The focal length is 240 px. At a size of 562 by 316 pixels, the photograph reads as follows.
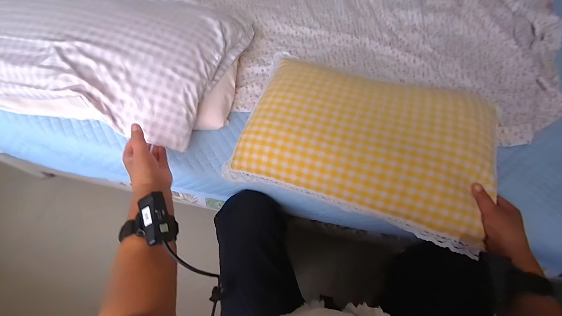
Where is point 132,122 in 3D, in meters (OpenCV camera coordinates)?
(-0.286, -0.069, 0.454)

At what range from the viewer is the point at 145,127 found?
45.9cm

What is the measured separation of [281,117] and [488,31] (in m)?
0.793

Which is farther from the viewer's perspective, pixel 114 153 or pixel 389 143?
pixel 114 153

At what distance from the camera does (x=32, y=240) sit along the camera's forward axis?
91.8 centimetres

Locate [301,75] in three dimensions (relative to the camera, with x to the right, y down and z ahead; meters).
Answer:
(0.051, -0.202, 0.581)

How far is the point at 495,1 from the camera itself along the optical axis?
82.3cm

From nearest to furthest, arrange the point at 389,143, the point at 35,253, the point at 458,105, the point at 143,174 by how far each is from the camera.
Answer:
the point at 143,174 → the point at 389,143 → the point at 458,105 → the point at 35,253

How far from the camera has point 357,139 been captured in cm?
47.7

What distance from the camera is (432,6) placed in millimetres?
779

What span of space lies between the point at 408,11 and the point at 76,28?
889 millimetres

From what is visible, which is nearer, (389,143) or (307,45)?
(389,143)

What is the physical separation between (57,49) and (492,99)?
1.012 m

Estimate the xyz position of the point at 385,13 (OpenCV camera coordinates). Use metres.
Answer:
(0.345, -0.476, 0.783)

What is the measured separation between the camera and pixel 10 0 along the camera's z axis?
488mm

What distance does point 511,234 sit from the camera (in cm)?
40.0

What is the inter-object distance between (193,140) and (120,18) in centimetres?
28.6

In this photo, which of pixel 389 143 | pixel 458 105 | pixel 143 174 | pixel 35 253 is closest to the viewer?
pixel 143 174

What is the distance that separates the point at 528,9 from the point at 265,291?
3.868 feet

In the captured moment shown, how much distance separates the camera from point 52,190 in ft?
3.204

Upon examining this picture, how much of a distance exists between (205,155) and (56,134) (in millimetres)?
363

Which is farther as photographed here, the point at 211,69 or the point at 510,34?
the point at 510,34

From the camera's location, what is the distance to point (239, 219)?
0.473 m
